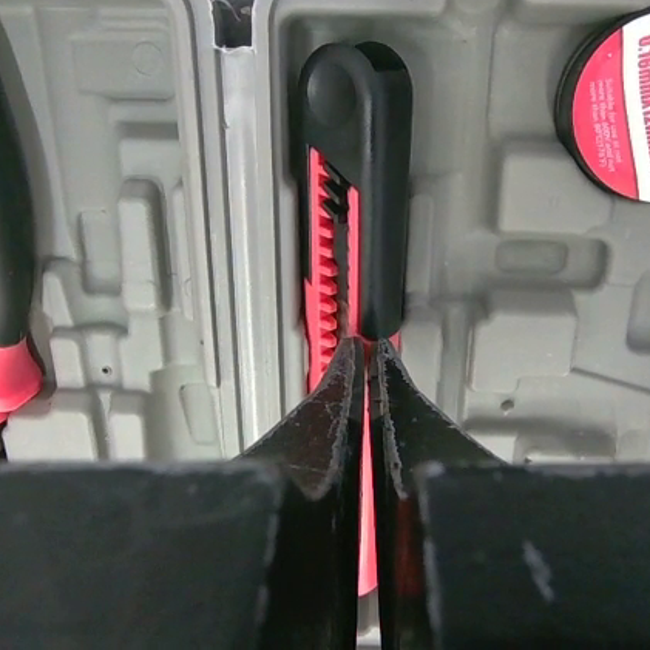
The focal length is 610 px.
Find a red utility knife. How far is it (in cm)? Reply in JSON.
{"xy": [354, 90], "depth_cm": 13.0}
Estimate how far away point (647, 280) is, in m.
0.160
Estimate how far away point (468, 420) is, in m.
0.173
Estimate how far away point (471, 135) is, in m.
0.150
